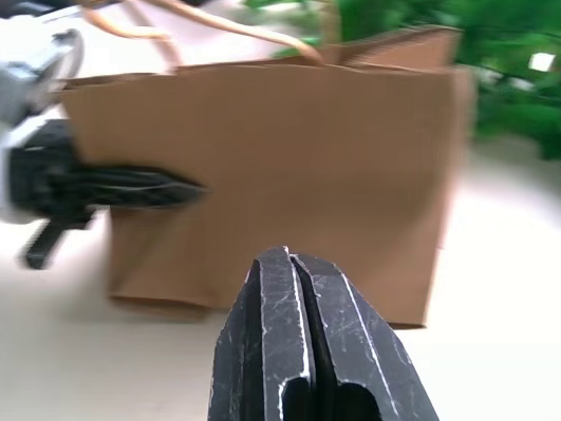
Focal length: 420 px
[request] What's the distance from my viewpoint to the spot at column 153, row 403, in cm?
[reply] 21.4
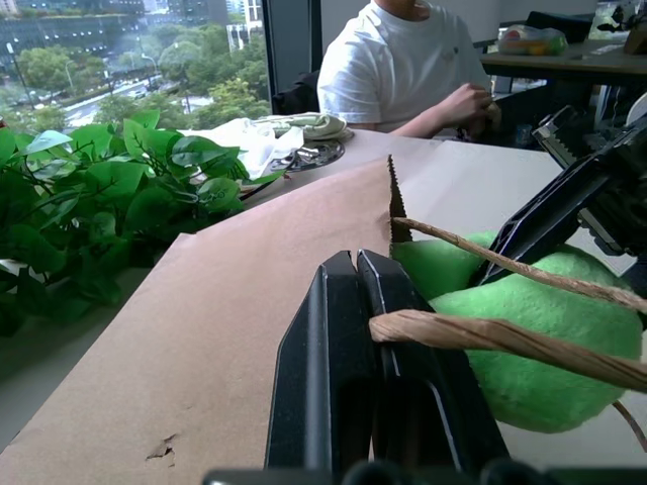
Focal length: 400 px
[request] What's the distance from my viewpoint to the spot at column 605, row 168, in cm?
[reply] 15.4
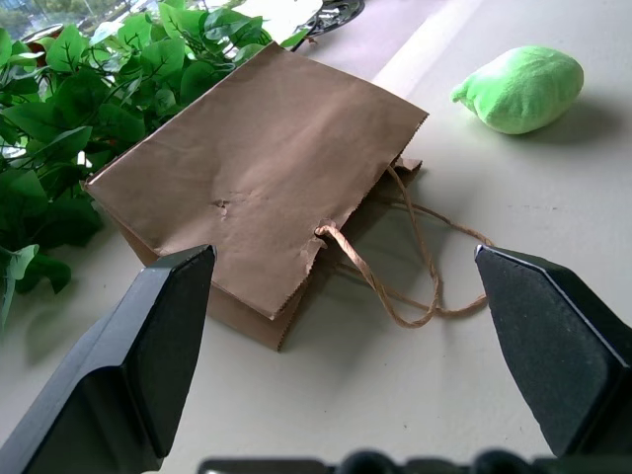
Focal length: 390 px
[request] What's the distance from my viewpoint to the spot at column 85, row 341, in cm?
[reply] 6.4
